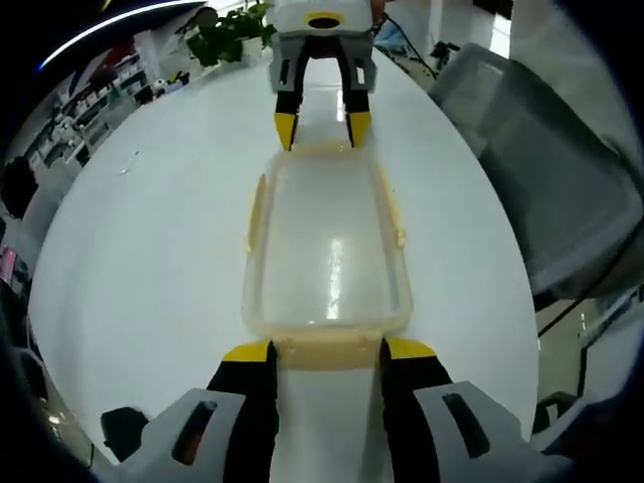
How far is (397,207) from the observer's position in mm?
178

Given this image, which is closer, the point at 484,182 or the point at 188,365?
the point at 188,365

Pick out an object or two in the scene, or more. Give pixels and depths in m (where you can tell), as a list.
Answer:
- round white table (152, 252): 0.161 m
- yellow end latch (328, 350): 0.109 m
- clear plastic box (328, 252)
- grey mesh chair (543, 171)

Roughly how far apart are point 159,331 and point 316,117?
0.312 metres

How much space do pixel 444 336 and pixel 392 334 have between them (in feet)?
0.129

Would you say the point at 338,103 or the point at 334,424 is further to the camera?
the point at 338,103

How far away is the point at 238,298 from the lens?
0.140 metres

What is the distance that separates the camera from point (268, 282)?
144mm

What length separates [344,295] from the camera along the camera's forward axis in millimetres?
139

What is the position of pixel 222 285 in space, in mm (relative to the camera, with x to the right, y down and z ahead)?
(-79, 33, 146)

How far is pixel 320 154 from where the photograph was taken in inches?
8.44

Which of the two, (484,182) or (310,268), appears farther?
(484,182)

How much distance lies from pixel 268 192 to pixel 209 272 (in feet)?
0.288

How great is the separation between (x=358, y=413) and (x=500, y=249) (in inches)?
7.28

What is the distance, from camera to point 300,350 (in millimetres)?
109

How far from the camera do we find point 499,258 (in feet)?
0.492

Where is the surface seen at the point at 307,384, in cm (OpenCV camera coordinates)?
(-1.3, 8.9, 11.1)

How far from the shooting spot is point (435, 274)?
0.147 metres
